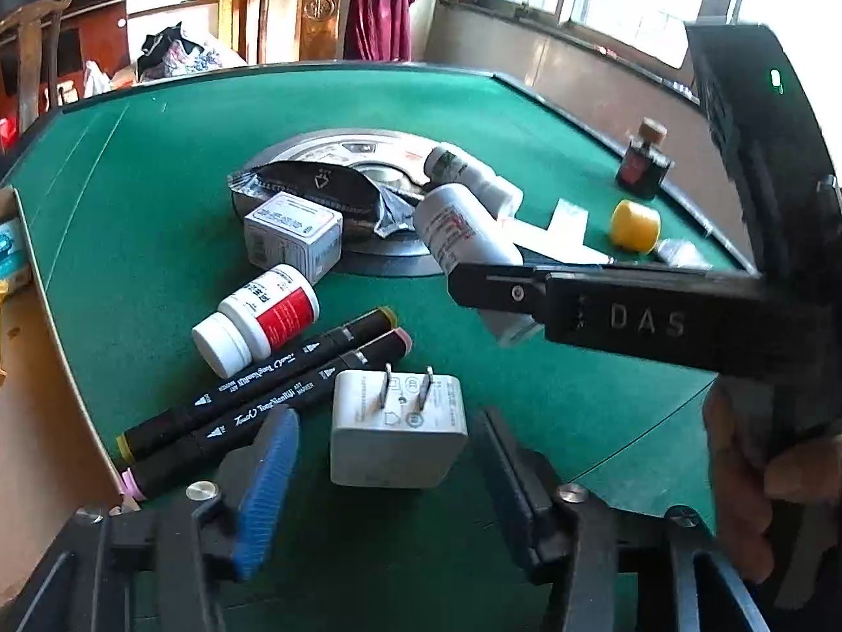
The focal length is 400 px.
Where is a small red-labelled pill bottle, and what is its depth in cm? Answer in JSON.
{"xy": [259, 324], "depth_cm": 17.6}
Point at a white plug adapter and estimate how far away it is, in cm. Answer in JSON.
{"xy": [396, 429], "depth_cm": 12.0}
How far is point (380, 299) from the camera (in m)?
0.230
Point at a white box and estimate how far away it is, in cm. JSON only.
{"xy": [291, 233], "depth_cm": 20.6}
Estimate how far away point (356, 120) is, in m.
0.416
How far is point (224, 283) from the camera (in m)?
0.226
